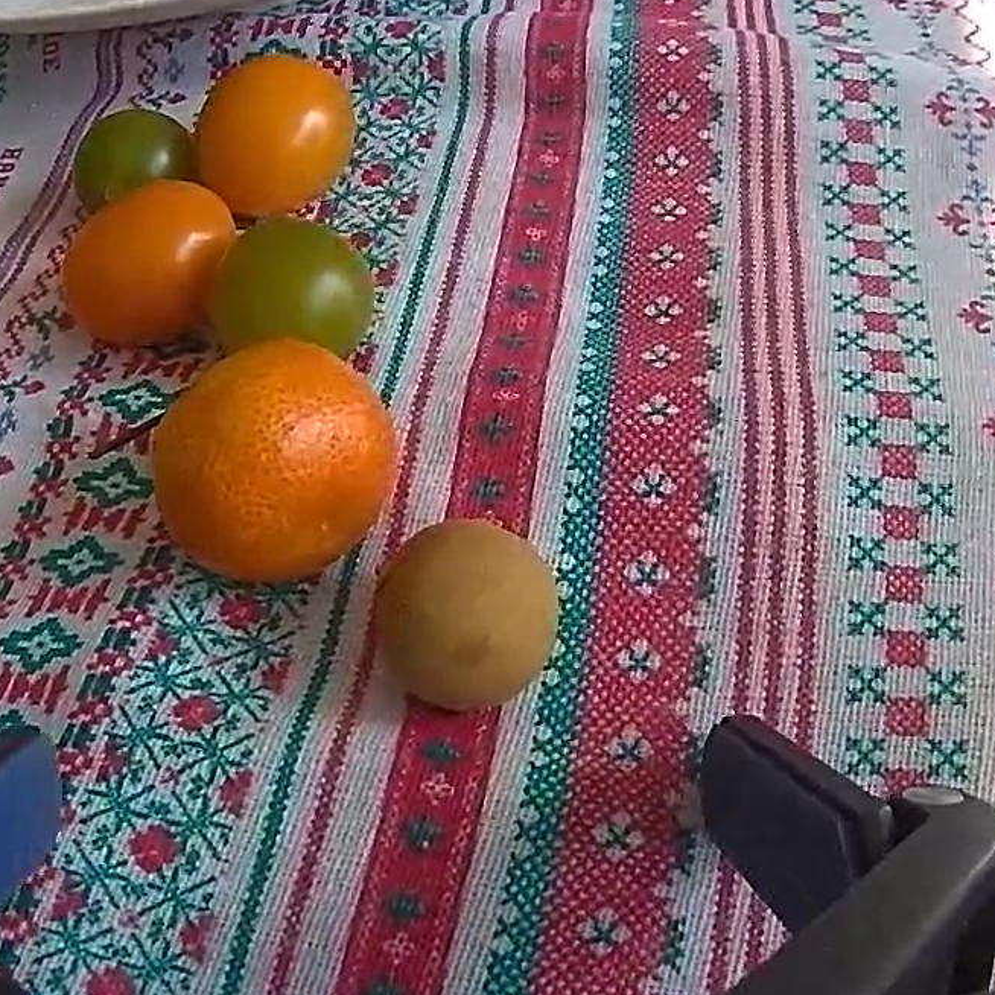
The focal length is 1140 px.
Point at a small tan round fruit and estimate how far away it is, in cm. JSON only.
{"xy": [464, 594], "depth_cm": 15.4}
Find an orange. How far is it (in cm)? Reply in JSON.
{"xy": [271, 463], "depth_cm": 16.1}
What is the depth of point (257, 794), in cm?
15.7
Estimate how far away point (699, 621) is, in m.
0.167
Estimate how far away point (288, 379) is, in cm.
16.5
